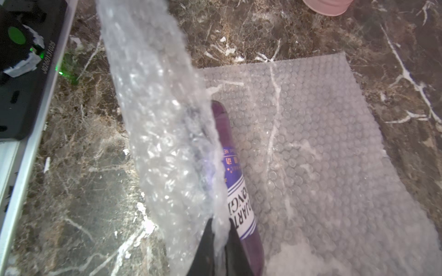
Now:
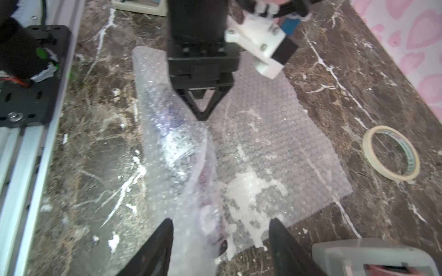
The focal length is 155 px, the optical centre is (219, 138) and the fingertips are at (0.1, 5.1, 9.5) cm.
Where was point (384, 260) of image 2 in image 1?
out of view
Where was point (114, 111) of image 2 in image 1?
[117, 128]
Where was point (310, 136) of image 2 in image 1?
[390, 194]
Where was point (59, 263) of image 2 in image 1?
out of view
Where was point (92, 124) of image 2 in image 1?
[85, 145]
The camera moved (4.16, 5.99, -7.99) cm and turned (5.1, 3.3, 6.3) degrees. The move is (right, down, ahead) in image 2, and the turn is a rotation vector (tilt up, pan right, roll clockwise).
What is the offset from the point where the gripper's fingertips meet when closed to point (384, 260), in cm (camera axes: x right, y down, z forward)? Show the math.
Same point in image 1: out of view, so can't triangulate
Depth by eye ≈ 17.2 cm
Right of the camera ≈ 18.4 cm
Down from the camera ≈ 12.7 cm
Offset = (right, down, depth) - fingertips = (18.4, 12.7, 17.2) - (0.1, 5.1, 9.5) = (18.3, 7.6, 7.7) cm
Between the fingers? no
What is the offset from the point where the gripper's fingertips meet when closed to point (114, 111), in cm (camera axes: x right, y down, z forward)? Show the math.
Same point in image 1: (117, 128)
Lens distortion: small
Corrected for the turn = (117, 128) rotated by (-5.1, -3.3, -6.3) degrees = (104, 154)
Parallax in y = 154 - 111 = 43 px
Pixels from centre = 154 - 138 = 16 px
Depth = (focal length * move down - pixels from centre * move ahead) / parallax = (155 * 5.99 - 16 * (-7.99)) / 43 = (928.45 - (-127.84)) / 43 = 1056.29 / 43 = 24.6 cm
Right of the camera ≈ -16.6 cm
Down from the camera ≈ -4.1 cm
Offset = (right, down, depth) - fingertips = (-16.6, -4.1, 24.6) - (0.1, 5.1, 9.5) = (-16.7, -9.2, 15.1) cm
Between the fingers? no
